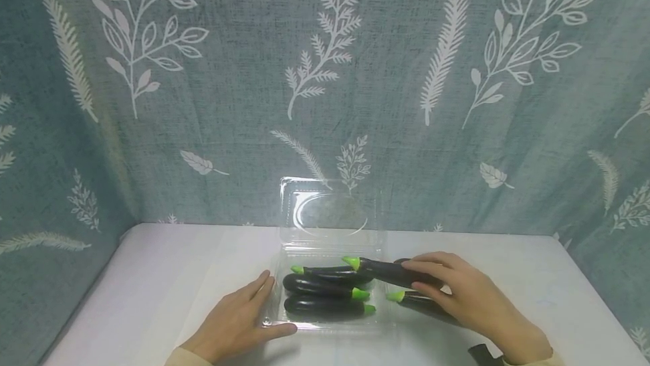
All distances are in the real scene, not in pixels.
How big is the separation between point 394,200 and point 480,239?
24.0 centimetres

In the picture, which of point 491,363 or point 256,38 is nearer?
point 491,363

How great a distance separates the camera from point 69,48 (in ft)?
1.699

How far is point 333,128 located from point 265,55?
0.186m

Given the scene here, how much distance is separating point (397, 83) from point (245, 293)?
0.483 m

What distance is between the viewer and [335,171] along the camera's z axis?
705 mm

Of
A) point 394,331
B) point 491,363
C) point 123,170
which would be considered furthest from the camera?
point 123,170

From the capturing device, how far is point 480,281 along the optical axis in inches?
16.21

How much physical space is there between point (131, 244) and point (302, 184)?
1.304 ft

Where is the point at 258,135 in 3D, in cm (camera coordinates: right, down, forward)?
(-13.3, -10.6, 66.1)

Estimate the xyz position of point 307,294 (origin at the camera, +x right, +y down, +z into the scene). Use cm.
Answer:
(-3.2, 23.0, 58.7)

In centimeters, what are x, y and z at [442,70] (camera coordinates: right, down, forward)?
(20.4, -21.7, 58.4)

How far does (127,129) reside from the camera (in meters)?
0.633

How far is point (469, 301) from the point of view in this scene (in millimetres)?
399

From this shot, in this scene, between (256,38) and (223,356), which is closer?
(223,356)

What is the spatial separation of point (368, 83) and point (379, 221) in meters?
0.327

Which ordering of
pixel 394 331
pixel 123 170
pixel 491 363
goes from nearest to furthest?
pixel 491 363, pixel 394 331, pixel 123 170

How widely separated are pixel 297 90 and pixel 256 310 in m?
0.429

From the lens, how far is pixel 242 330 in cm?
44.1

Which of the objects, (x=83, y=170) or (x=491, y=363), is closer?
(x=491, y=363)

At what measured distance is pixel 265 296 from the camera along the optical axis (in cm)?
51.8

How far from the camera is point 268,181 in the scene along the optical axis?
706mm

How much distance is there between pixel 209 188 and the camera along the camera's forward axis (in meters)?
0.710
